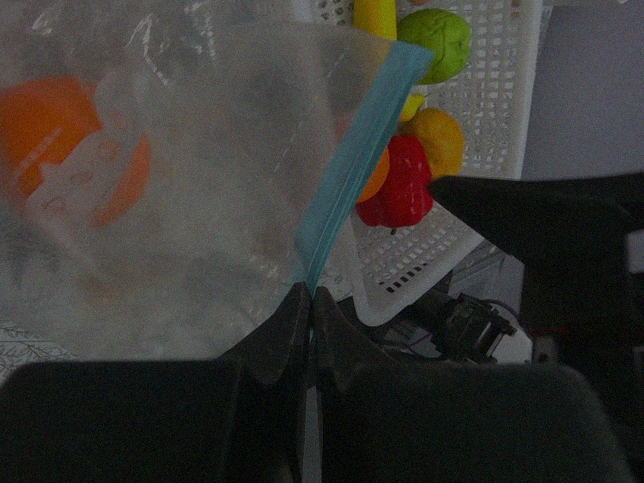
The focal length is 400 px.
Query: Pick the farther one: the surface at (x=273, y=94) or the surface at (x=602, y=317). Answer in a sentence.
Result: Of the surface at (x=273, y=94) and the surface at (x=602, y=317), the one with the larger depth is the surface at (x=273, y=94).
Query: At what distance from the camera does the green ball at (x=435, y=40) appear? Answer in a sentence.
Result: From where the picture was taken, the green ball at (x=435, y=40) is about 13.6 inches away.
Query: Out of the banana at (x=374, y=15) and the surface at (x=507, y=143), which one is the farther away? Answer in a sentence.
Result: Given the banana at (x=374, y=15) and the surface at (x=507, y=143), the farther one from the lens is the surface at (x=507, y=143).
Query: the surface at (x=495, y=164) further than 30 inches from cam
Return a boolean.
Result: False
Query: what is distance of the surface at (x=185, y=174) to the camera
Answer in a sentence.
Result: The surface at (x=185, y=174) sits 12.2 inches from the camera.
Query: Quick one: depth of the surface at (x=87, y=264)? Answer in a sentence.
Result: In this image, the depth of the surface at (x=87, y=264) is roughly 11.3 inches.
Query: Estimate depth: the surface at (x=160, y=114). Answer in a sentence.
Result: The range from the camera to the surface at (x=160, y=114) is 11.1 inches.
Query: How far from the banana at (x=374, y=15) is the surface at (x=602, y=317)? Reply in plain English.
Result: Straight-line distance, the surface at (x=602, y=317) to the banana at (x=374, y=15): 10.8 inches.
